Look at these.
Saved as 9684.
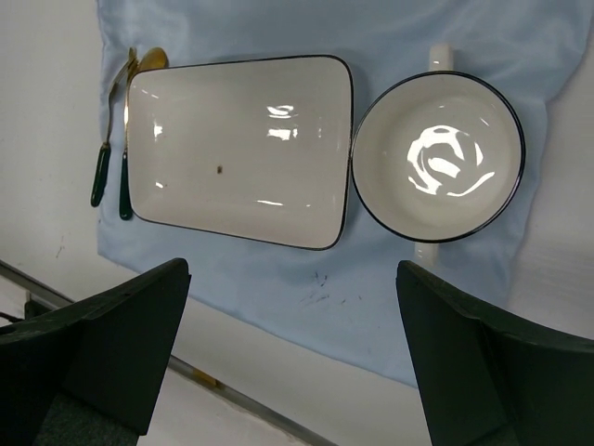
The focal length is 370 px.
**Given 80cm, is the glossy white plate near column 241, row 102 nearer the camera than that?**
Yes.

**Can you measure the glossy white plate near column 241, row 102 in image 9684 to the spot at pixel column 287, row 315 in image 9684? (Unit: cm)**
20.2cm.

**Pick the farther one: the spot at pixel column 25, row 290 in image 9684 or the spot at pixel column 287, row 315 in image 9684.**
The spot at pixel column 25, row 290 in image 9684.

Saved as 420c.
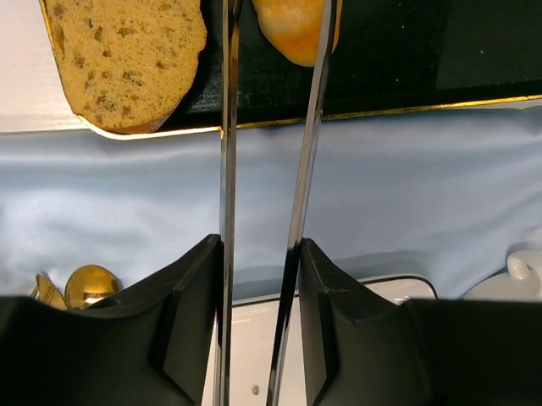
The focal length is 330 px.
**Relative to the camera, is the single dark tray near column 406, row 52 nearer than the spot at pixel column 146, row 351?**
No.

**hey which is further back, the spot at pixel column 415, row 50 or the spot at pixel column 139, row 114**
The spot at pixel column 415, row 50.

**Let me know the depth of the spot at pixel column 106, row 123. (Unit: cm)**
16.9cm.

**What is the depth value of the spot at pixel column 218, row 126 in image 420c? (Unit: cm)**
19.2cm.

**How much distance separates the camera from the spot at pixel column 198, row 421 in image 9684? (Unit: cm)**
42.2cm.

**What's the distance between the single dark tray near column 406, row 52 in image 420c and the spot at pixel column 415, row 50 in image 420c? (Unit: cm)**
0.6cm.

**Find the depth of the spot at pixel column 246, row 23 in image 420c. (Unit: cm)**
18.8cm.

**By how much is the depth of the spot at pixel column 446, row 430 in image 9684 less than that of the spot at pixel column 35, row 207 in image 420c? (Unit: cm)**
11.9cm.

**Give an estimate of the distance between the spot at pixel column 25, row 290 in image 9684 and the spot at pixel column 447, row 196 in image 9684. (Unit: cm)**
63.2cm.

